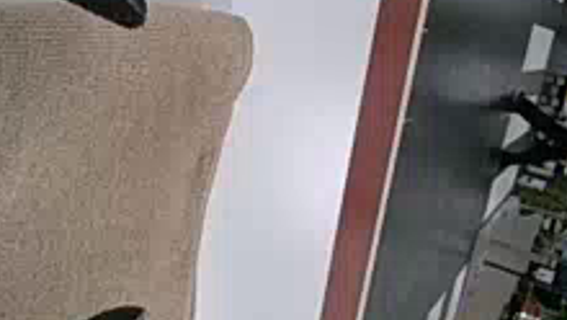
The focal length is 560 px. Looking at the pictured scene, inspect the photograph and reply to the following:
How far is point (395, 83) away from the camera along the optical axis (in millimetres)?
2966

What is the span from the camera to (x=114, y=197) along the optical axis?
314 mm

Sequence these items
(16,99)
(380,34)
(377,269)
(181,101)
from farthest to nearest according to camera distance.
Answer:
1. (377,269)
2. (380,34)
3. (181,101)
4. (16,99)

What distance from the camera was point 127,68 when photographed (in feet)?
0.971

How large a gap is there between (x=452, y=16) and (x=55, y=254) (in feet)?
11.545

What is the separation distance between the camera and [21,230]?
0.279 meters

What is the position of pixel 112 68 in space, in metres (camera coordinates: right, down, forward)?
(-0.082, -0.045, 0.288)

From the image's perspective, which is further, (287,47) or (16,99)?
(287,47)

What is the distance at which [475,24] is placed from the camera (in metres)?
3.961

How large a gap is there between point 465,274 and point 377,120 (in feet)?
13.262

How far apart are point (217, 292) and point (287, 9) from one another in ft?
0.726

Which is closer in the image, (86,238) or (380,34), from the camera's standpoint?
(86,238)

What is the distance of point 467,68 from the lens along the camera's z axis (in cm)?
410.6

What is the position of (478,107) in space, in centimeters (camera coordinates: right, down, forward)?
(171.0, -46.7, 471.3)

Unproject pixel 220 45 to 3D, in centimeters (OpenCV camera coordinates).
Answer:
(-3.6, -6.8, 34.0)

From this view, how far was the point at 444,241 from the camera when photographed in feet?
16.378

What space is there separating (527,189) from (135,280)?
8638 mm

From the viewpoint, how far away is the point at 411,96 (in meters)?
3.250

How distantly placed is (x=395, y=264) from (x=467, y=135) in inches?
58.05

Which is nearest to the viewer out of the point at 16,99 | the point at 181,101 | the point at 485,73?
the point at 16,99

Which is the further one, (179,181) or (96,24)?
(179,181)

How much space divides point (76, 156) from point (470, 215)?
19.087 ft

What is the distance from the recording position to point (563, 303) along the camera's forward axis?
11501 millimetres
